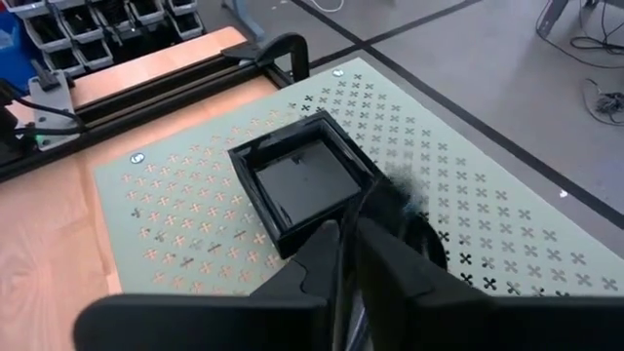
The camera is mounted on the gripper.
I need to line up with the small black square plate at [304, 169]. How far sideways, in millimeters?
15 mm left

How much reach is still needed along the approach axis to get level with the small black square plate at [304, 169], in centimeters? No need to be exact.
6 cm

